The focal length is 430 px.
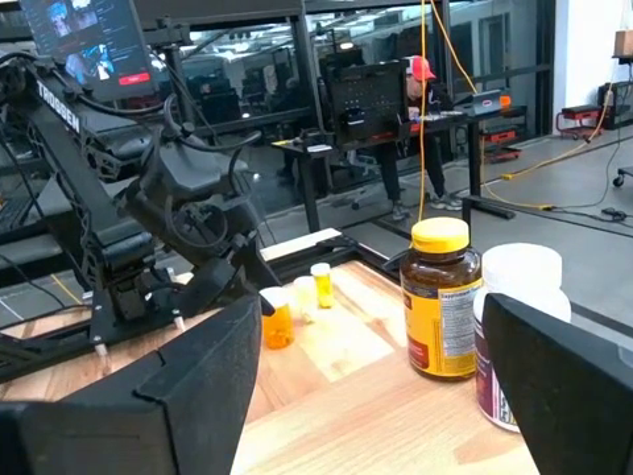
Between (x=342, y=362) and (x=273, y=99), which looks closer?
(x=342, y=362)

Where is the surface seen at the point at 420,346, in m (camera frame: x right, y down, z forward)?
(0.091, 0.095, 0.370)

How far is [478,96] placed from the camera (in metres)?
2.677

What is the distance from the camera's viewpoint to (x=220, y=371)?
0.078 meters

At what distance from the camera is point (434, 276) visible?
1.127 feet

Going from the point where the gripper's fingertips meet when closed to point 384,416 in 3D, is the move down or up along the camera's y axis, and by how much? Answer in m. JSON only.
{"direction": "down", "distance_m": 0.128}

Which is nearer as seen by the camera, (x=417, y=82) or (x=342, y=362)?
(x=342, y=362)

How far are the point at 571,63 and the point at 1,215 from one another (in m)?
4.781

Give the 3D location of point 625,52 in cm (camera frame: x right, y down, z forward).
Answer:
(250.3, -150.2, 328.9)

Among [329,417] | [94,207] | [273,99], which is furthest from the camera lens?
[273,99]

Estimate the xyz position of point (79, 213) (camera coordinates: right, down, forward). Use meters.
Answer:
(-0.322, -0.033, 0.597)

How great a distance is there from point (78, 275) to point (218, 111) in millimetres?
2815

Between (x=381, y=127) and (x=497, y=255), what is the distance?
222.0 cm

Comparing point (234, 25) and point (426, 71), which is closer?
point (426, 71)

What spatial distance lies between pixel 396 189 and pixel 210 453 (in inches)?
128.01

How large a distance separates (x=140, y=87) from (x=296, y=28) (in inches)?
111.34

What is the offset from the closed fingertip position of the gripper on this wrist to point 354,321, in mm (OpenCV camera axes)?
(34, 94, 462)

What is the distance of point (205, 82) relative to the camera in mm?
3431

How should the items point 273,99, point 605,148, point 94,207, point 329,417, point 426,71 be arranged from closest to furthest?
point 329,417 → point 94,207 → point 426,71 → point 273,99 → point 605,148

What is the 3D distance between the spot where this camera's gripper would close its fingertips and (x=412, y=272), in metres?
0.256

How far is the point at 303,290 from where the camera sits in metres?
0.575

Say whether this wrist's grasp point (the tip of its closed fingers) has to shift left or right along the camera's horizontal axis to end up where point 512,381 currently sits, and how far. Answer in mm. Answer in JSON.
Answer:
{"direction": "right", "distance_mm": 25}

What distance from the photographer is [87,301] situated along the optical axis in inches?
29.77

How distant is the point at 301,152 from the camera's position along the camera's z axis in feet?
8.271

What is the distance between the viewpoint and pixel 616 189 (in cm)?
301.6

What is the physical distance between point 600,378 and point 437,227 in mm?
296

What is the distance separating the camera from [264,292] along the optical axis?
0.527 m
